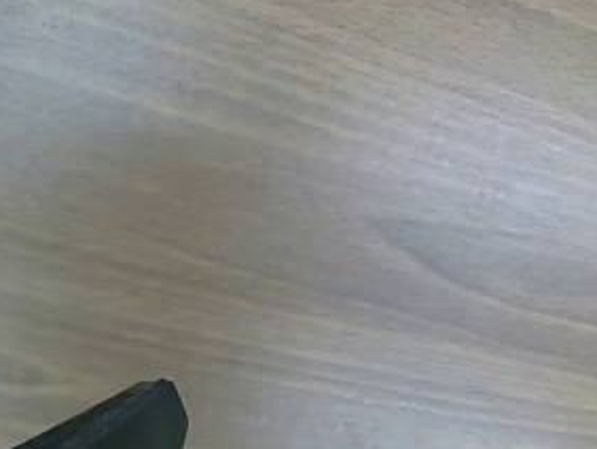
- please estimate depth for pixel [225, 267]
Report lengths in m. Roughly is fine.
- 0.25 metres.
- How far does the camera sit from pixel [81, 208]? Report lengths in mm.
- 243 millimetres.
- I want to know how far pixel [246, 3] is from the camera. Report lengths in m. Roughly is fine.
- 0.25 metres.
